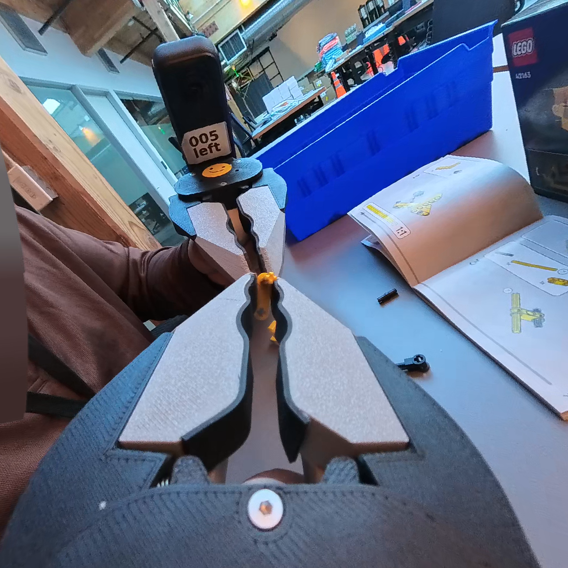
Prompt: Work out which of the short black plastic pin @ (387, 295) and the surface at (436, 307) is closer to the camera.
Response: the surface at (436, 307)

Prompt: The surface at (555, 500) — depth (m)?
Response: 0.114 metres

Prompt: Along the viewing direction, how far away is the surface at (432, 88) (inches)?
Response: 13.8 inches

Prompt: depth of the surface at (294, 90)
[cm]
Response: 339.9 centimetres

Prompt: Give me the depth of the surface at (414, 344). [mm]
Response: 200 millimetres

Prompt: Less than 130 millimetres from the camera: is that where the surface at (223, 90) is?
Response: no

